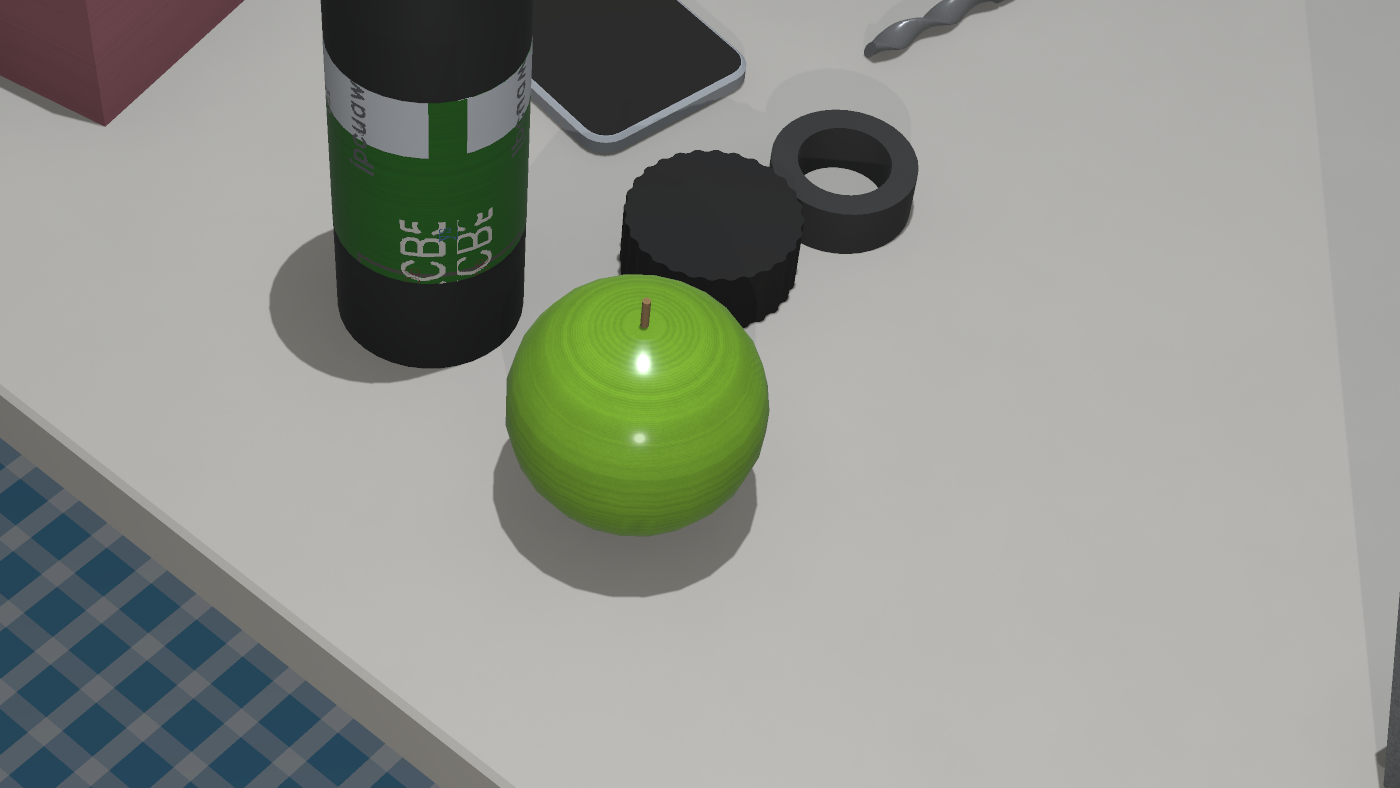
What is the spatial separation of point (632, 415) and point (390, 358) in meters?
0.118

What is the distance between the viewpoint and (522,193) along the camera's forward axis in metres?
0.723

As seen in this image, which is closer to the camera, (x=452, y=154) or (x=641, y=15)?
(x=452, y=154)

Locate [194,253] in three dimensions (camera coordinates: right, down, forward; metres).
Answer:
(-0.165, -0.046, 0.777)

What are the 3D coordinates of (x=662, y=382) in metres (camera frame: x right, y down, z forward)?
(-0.011, -0.003, 0.668)

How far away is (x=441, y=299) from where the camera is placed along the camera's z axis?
2.392 ft

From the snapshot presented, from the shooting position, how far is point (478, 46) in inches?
25.79

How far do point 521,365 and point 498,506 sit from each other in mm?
55

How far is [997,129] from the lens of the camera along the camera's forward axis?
0.845 meters

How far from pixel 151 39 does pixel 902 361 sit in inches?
10.97

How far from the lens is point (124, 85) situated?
2.657ft

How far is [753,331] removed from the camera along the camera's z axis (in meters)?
0.774

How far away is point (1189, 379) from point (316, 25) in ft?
1.086

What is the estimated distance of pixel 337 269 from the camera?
0.748 m

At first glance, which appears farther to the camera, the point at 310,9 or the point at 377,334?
the point at 310,9

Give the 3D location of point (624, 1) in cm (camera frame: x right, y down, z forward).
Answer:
(-2.7, -14.2, 86.0)

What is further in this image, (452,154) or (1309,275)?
(1309,275)

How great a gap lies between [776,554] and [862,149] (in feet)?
0.551

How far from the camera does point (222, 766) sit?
4.445ft

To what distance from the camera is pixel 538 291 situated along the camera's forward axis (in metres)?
0.778

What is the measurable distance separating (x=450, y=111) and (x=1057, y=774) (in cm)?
25.4

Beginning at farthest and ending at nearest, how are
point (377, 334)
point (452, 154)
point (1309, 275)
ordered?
point (1309, 275) > point (377, 334) > point (452, 154)

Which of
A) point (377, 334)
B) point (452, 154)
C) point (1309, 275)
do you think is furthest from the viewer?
point (1309, 275)
